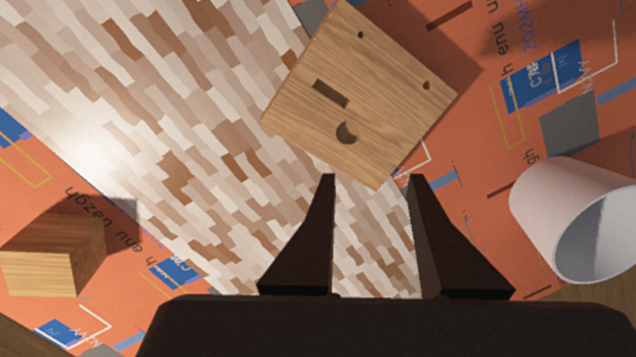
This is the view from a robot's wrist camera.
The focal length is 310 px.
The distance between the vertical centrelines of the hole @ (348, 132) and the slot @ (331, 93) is 3 centimeters.
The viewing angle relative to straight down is 30°.
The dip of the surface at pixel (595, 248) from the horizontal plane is 82°.
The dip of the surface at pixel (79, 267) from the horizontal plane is 90°.
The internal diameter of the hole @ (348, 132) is 2 centimeters.
